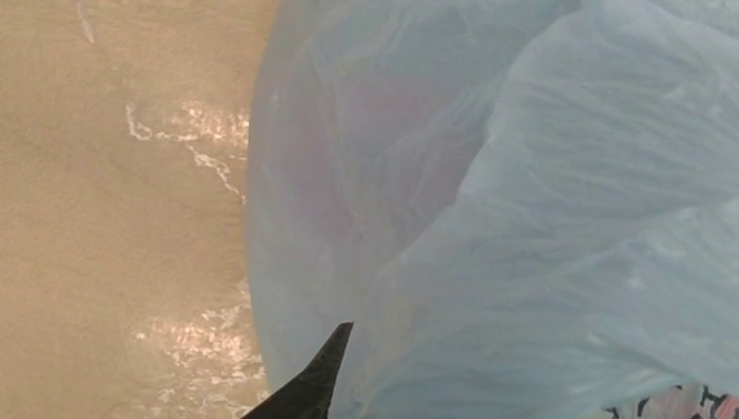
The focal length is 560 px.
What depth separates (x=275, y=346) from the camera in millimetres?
278

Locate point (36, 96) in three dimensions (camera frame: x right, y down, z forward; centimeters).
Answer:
(-15.5, -5.2, 26.7)

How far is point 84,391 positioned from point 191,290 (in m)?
0.07

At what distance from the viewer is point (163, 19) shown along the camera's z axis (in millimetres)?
269

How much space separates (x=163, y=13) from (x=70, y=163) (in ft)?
0.27

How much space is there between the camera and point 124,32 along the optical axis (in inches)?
10.55

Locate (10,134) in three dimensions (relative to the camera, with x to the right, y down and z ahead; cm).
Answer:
(-16.8, -3.5, 26.7)

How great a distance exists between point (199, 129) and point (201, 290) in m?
0.08

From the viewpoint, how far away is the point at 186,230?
0.28 meters

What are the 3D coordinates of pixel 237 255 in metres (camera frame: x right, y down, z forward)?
(-0.066, 0.024, 0.281)

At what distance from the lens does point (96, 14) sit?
0.27 metres

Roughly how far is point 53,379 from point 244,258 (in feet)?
0.37

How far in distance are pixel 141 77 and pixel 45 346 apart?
140mm

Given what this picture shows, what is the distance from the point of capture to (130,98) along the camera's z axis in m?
0.27

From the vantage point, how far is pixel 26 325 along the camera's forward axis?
0.27 metres

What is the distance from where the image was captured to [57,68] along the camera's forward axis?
0.874ft

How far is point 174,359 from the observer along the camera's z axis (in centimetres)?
28.2
